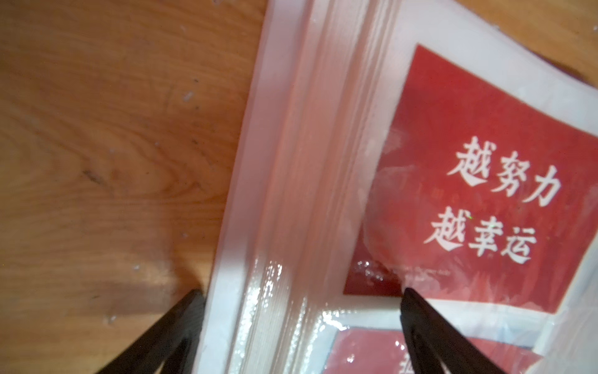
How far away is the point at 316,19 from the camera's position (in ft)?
0.266

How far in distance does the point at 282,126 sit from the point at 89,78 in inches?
2.56

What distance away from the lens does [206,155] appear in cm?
8.2

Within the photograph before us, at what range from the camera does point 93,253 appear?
80mm

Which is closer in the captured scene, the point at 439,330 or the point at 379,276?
the point at 439,330

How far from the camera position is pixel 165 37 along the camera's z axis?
7.2 centimetres

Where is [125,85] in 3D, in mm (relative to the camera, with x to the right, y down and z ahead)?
(-60, -31, 72)

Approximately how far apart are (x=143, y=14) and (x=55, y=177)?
0.060 meters

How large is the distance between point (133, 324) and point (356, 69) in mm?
136

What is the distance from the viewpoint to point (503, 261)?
0.367ft

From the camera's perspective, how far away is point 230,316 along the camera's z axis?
0.309ft

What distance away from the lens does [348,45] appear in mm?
83

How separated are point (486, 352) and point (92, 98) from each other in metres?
0.228

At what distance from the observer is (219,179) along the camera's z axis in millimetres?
85

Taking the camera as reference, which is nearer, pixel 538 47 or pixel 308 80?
pixel 308 80

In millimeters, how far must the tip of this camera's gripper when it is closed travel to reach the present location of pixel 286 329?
16

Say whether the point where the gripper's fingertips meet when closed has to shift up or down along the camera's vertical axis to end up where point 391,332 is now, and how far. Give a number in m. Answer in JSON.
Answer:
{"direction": "down", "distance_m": 0.025}

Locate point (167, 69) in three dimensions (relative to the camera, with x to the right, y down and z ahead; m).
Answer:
(-0.047, -0.037, 0.074)

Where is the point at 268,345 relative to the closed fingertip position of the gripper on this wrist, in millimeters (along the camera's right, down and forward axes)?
(-15, 21, 4)

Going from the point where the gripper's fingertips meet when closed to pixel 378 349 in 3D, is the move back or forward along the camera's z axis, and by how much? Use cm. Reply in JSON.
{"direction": "forward", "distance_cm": 2.0}

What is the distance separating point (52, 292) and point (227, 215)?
0.069 metres

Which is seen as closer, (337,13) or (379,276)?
(337,13)

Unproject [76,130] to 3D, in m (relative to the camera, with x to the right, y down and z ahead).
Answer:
(-0.076, -0.017, 0.071)

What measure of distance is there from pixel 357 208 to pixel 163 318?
8.5cm

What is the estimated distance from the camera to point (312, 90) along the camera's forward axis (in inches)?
3.31
